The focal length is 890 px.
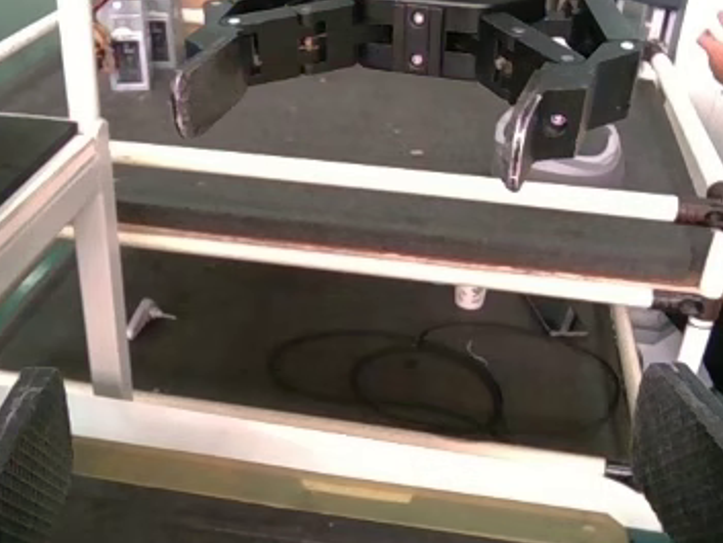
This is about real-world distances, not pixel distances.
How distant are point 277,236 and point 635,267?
16.35 inches

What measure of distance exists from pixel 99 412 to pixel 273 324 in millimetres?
825

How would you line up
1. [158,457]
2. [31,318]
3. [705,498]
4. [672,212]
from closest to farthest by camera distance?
[705,498]
[158,457]
[672,212]
[31,318]

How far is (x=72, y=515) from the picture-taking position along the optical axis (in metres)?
0.59

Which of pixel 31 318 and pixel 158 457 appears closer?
pixel 158 457

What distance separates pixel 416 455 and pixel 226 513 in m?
0.16

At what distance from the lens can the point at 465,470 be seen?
67.2 centimetres

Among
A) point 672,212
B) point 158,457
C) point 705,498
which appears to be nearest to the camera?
point 705,498

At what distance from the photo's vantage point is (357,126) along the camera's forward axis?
1338 mm

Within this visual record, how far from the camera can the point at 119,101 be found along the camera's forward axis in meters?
1.40

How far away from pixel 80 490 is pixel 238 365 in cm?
84.3

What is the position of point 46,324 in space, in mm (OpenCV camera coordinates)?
(-548, 92, 1510)

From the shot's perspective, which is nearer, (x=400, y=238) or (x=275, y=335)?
(x=400, y=238)

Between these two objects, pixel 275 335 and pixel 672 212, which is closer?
pixel 672 212

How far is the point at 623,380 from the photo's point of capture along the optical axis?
1514mm

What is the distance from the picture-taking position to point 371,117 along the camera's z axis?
4.522 ft

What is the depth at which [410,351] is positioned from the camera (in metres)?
1.53

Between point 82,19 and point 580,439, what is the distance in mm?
993

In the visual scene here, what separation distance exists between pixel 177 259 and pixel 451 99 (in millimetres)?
605

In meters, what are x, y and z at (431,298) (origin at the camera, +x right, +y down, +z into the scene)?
(0.127, 0.052, 1.681)

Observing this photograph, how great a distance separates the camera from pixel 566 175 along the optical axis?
1081mm

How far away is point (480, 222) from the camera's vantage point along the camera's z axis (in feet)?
3.54

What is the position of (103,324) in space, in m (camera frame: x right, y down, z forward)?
(-0.232, 0.048, 0.784)
